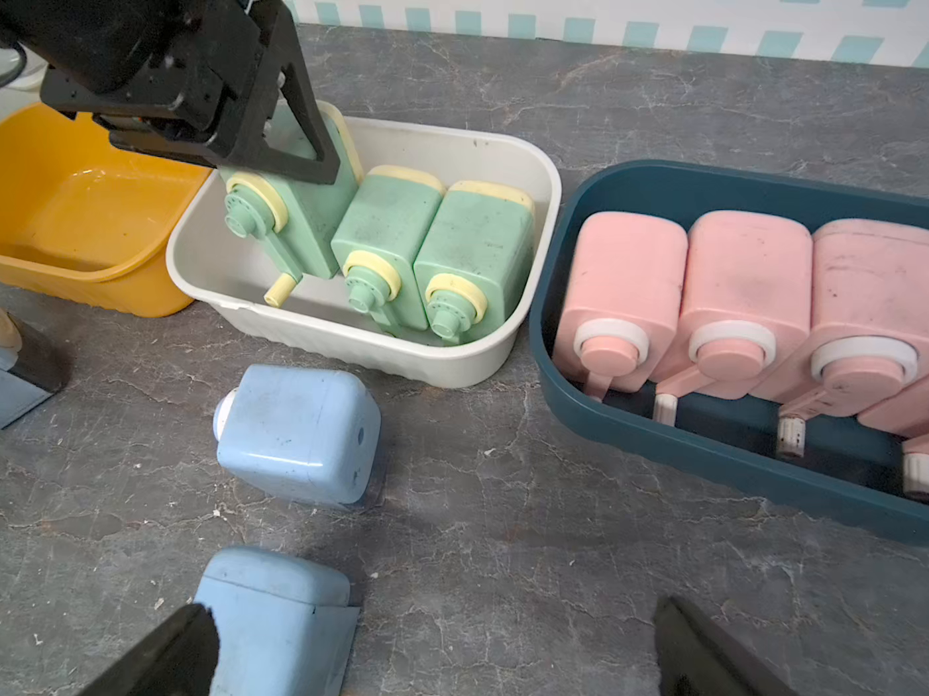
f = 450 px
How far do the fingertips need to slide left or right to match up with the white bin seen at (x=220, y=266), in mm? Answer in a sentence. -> To be in line with the white bin seen at (x=220, y=266), the fingertips should slide 163 mm to the left.
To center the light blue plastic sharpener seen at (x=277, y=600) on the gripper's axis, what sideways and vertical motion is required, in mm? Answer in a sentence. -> The alignment correction needed for the light blue plastic sharpener seen at (x=277, y=600) in gripper coordinates is 63 mm to the left and 65 mm down.
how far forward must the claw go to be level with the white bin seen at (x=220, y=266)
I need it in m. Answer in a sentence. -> The forward distance from the fingertips along the gripper's axis to the white bin seen at (x=220, y=266) is 0.279 m.
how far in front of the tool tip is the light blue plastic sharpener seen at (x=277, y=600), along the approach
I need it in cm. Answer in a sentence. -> The gripper's remaining advance to be level with the light blue plastic sharpener seen at (x=277, y=600) is 6.2 cm.
